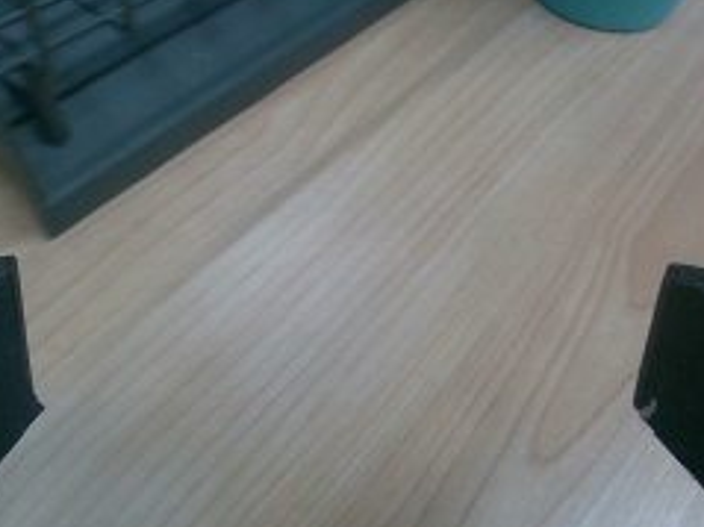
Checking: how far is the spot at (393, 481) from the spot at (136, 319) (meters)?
0.080 m

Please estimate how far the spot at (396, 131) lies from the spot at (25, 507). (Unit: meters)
0.163 m

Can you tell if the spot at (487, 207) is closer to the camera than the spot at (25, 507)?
nope

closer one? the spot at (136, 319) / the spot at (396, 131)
the spot at (136, 319)

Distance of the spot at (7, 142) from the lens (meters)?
0.169 m

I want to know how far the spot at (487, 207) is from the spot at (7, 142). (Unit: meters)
0.146 m

